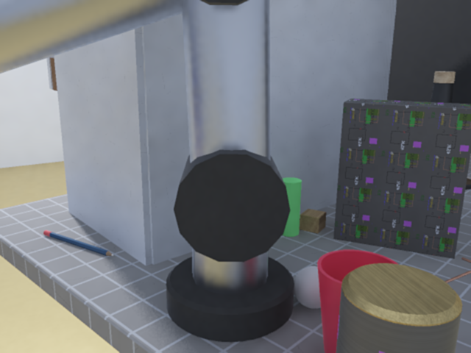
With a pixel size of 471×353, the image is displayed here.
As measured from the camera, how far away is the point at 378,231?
24.02 inches

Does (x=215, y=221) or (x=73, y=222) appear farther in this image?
(x=73, y=222)

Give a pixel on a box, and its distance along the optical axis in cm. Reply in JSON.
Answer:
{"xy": [402, 174], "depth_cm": 57.9}

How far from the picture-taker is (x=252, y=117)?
0.38m

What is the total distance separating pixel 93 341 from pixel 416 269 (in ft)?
4.74

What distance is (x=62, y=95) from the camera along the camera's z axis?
0.67 meters

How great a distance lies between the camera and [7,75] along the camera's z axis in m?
3.65

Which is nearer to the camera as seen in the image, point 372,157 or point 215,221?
point 215,221

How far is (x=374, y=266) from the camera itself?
0.32 m

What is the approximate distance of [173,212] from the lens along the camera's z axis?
0.56 meters

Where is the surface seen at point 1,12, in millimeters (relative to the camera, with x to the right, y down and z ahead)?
(-196, -137, 371)

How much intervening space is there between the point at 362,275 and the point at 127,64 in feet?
1.14

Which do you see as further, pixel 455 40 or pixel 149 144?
pixel 455 40

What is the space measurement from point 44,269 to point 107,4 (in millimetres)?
334

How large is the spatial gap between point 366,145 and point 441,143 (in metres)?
0.09

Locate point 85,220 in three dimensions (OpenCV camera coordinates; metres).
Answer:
(-0.230, 0.067, 0.683)

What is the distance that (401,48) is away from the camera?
98.3cm

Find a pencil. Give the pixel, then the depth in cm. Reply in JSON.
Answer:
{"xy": [77, 243], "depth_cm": 60.2}

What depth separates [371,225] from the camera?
2.008 ft
